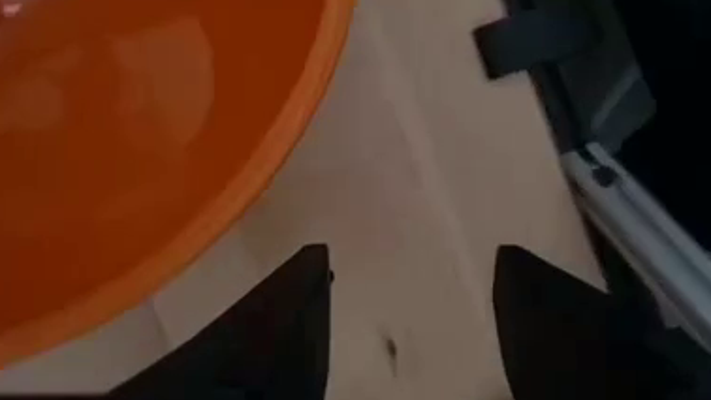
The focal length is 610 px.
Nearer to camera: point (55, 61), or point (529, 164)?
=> point (55, 61)
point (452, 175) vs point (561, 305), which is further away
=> point (452, 175)
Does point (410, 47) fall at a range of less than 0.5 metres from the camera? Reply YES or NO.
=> YES
